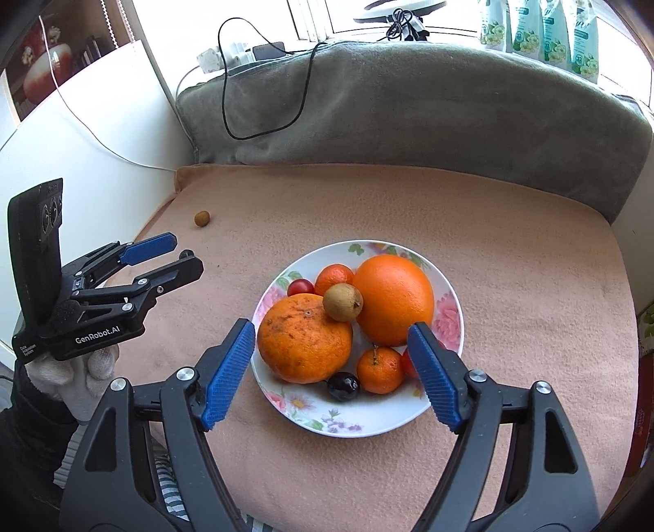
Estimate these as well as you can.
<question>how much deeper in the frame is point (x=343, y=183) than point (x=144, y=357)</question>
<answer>11.1 centimetres.</answer>
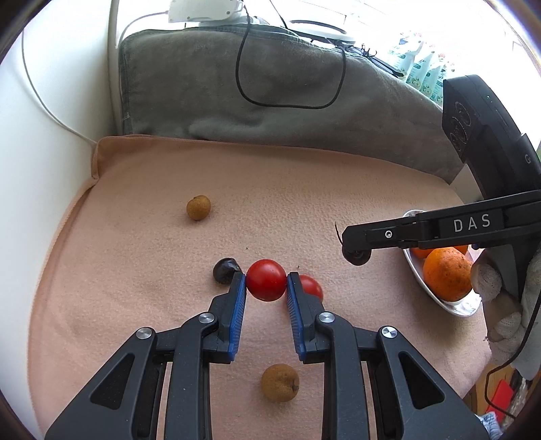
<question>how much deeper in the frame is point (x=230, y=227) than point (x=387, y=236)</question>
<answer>9.9 centimetres.</answer>
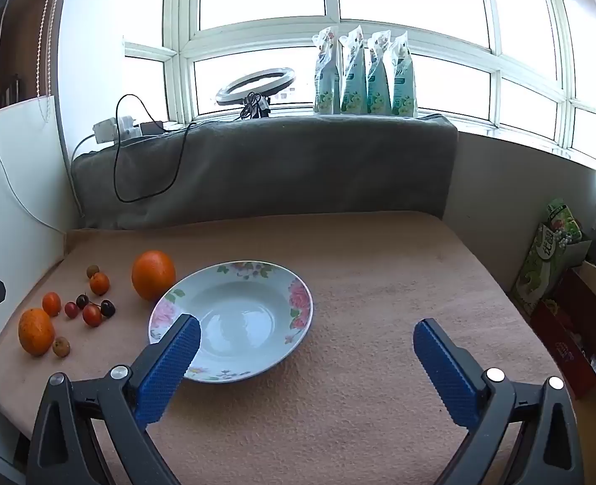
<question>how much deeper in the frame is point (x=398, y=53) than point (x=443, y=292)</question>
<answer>17.6 centimetres.</answer>
